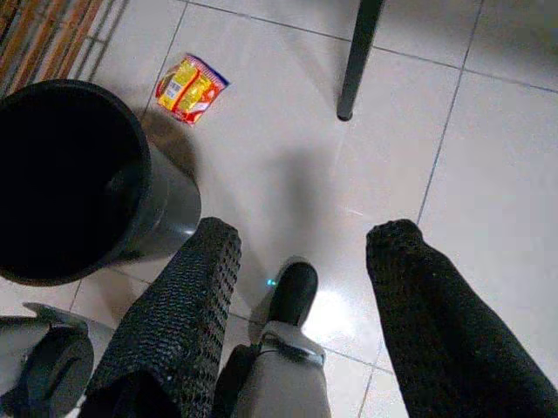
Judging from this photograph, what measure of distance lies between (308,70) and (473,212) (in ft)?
1.307

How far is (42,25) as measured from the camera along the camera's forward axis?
65.1cm

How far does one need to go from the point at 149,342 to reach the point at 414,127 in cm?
66.9

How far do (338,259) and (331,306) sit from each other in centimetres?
8.1

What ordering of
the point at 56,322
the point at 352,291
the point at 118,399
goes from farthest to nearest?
the point at 352,291, the point at 56,322, the point at 118,399

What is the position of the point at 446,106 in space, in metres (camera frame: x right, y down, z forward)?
(0.307, -0.180, 0.647)

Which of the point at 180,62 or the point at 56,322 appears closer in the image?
the point at 56,322

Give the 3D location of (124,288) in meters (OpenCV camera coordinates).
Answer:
(-0.286, 0.155, 0.655)

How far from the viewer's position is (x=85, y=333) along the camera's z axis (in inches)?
14.83

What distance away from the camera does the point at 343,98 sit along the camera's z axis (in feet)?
1.922

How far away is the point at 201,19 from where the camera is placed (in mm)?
718

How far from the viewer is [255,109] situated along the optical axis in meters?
0.680

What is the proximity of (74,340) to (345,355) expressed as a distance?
0.430 metres

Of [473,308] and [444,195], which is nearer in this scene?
[473,308]

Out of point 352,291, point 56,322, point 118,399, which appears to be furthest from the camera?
point 352,291

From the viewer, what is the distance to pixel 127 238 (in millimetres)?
400

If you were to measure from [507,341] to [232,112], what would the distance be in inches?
26.30

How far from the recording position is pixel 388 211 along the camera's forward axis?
25.06 inches

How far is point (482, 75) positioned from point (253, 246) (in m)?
0.524

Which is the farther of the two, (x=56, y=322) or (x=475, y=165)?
(x=475, y=165)

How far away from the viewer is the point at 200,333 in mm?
63

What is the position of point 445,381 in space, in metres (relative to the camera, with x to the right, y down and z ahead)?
(0.029, 0.031, 0.062)

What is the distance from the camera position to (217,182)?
0.671m
